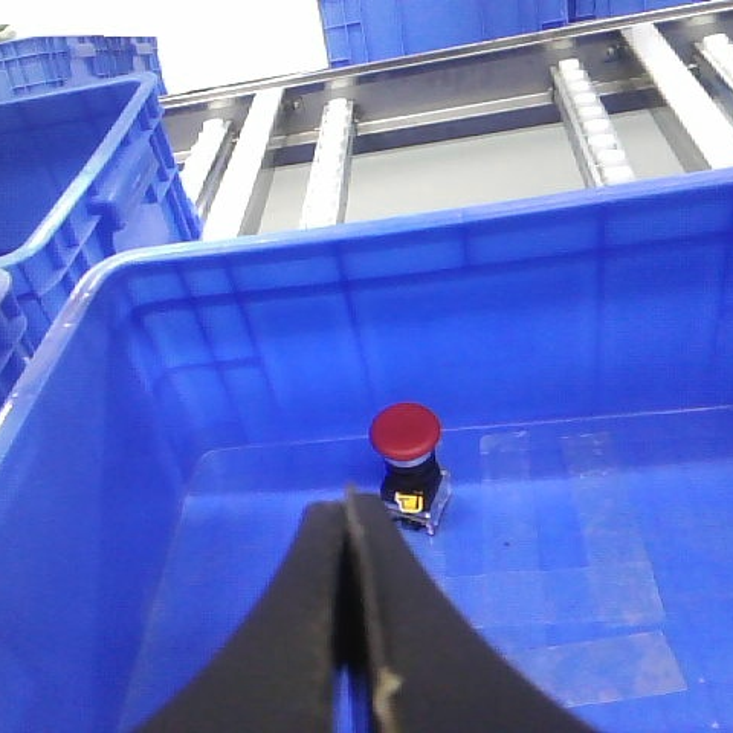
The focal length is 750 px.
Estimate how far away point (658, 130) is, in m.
0.86
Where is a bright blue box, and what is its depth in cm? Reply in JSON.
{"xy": [613, 347], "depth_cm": 44.1}
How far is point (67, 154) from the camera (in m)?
0.75
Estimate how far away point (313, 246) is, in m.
0.41
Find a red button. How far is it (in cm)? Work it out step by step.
Position in the image: (405, 431)
Edges: (370, 432), (440, 432)
Size in the image = 440 − 370 = 70 px
True size ≈ 3.8 cm
Distance from the camera = focal length × true size ÷ size in the image = 750 × 3.8 ÷ 70 = 40.7 cm
